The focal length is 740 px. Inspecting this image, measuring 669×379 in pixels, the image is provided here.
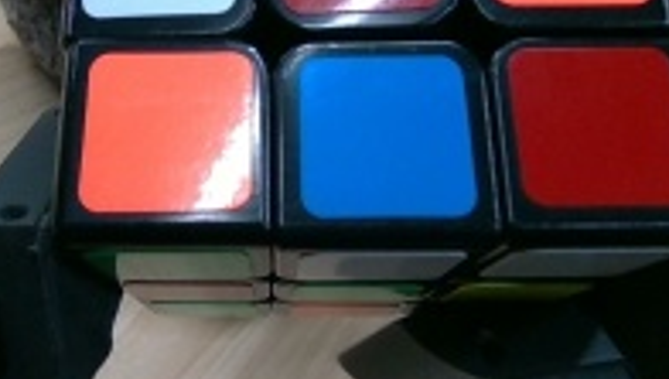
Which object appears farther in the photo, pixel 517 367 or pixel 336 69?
pixel 517 367

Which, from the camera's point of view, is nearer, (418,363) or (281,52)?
(281,52)

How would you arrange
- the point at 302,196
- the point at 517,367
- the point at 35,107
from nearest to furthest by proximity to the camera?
the point at 302,196
the point at 517,367
the point at 35,107

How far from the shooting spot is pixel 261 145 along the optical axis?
72mm

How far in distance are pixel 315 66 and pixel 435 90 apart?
0.01m

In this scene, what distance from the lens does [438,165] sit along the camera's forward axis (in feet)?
0.23

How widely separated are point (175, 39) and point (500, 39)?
0.108ft

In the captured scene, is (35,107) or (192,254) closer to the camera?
(192,254)

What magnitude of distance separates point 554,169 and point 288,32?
0.095ft

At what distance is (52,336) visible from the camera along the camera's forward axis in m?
0.07

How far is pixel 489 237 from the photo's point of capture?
0.07 m

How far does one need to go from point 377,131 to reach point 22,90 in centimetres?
20.8

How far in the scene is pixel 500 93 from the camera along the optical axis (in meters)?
0.07

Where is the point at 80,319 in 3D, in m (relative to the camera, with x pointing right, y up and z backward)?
(-0.029, -0.015, -0.082)

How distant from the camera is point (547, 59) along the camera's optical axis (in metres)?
0.07

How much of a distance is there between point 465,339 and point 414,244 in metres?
0.07

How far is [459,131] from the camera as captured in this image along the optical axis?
0.237ft

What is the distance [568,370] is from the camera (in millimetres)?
139

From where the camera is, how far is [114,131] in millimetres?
71

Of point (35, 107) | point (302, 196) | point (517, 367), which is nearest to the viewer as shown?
point (302, 196)

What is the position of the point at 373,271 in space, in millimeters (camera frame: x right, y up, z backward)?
(4, -9, -81)

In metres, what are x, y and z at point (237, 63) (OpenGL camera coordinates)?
(-0.010, 0.013, -0.073)

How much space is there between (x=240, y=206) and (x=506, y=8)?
3.3cm
